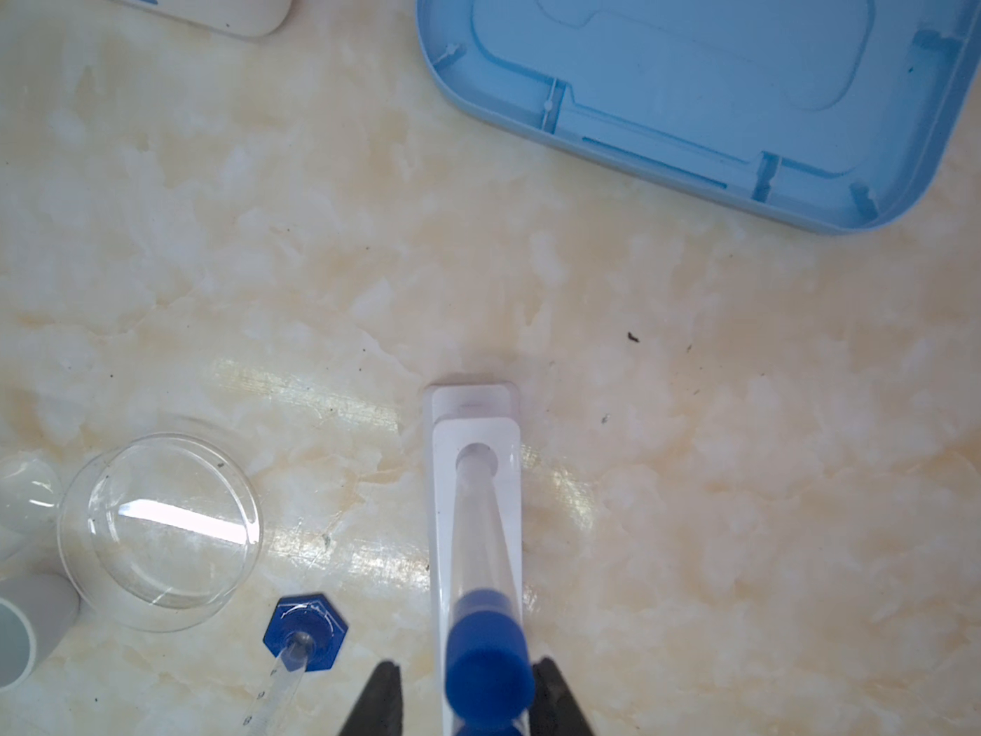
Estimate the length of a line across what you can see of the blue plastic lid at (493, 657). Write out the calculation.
Physical size ≈ 1.4 cm
Edge pixels: (445, 668), (527, 650)
Size in pixels = sqrt((527 - 445)^2 + (668 - 650)^2) = 84 px
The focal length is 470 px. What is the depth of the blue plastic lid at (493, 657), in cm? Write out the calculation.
Depth = focal length * physical size / size in pixels = 470 * 1.4 / 84 = 7.8 cm
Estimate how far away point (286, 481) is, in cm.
24.2
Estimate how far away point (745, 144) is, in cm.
22.0
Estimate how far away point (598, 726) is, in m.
0.267
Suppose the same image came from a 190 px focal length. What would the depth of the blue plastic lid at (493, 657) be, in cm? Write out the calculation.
Depth = focal length * physical size / size in pixels = 190 * 1.4 / 84 = 3.2 cm
